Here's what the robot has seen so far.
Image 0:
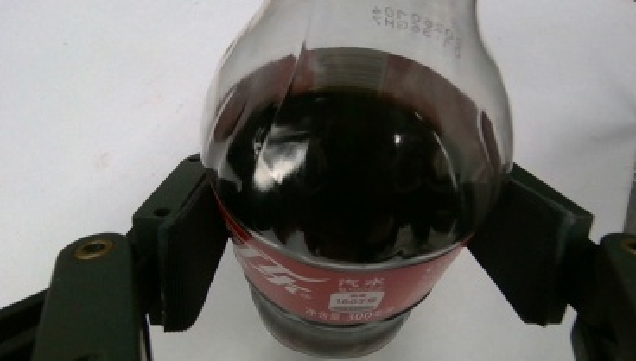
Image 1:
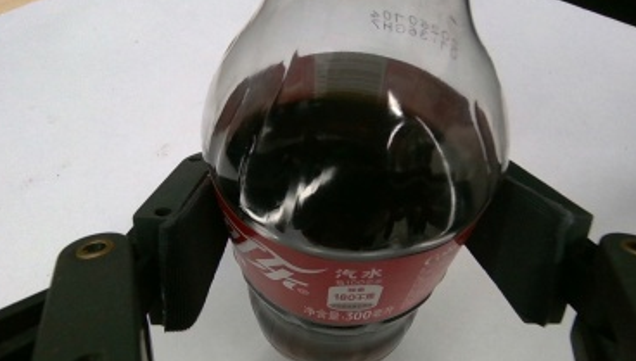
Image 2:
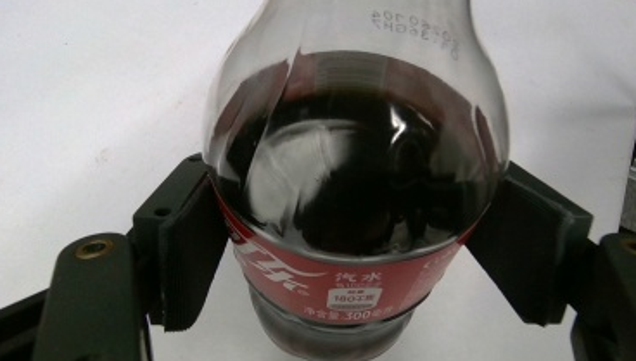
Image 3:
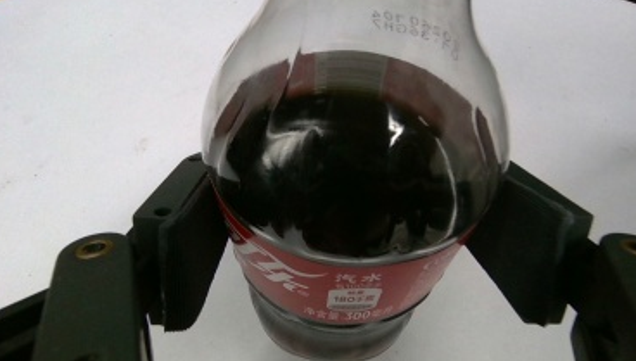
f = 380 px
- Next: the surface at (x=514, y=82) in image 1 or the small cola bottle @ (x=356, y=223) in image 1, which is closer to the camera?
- the small cola bottle @ (x=356, y=223) in image 1
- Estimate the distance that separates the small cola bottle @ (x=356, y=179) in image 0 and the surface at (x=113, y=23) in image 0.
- 308 millimetres
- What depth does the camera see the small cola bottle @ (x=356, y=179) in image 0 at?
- 66 millimetres
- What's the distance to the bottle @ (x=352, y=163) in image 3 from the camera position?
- 66 millimetres
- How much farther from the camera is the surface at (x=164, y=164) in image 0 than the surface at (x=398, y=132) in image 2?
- 162 millimetres
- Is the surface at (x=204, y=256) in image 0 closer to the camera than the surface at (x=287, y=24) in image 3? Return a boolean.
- false
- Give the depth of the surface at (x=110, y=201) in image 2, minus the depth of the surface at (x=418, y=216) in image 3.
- 143 millimetres
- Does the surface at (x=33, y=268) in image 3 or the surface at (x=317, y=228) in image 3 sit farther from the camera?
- the surface at (x=33, y=268) in image 3
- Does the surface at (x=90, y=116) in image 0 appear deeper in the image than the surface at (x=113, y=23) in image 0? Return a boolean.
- false
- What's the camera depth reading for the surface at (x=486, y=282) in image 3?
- 199 millimetres
